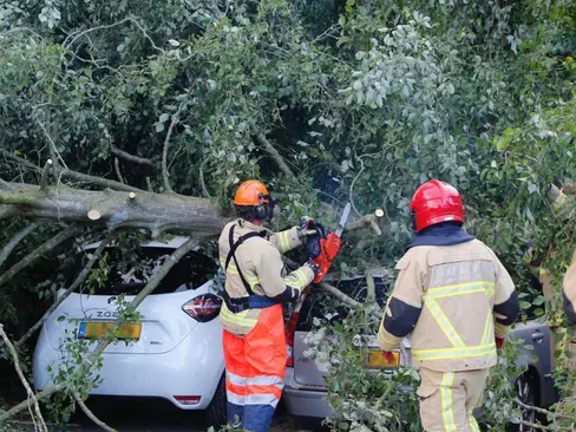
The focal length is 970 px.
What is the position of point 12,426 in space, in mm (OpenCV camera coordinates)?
(-1874, 1434, 6485)

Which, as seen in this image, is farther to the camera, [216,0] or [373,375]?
[216,0]

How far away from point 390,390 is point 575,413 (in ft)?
3.42

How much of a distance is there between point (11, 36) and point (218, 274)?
2.15 meters

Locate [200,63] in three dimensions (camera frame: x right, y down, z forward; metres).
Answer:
(-0.58, -1.00, 6.33)

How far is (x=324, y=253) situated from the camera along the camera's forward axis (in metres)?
6.11

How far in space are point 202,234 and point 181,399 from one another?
118cm

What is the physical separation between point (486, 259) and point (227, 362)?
7.62 ft

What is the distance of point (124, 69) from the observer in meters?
6.58

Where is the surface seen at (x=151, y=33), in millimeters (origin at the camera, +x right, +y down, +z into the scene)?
(-957, -1280, 6752)

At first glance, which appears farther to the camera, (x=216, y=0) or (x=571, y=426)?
(x=216, y=0)

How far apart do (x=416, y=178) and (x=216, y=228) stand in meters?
1.40

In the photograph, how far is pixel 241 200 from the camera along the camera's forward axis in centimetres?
608

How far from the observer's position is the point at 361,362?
562 cm

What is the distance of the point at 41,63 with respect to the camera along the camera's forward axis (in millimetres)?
6050

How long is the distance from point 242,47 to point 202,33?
748 mm

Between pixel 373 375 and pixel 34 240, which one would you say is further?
pixel 34 240

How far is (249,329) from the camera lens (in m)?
6.18

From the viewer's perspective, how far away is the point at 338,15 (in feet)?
23.1

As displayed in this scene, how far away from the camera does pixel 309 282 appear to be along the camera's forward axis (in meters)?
6.12

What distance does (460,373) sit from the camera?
4531 millimetres
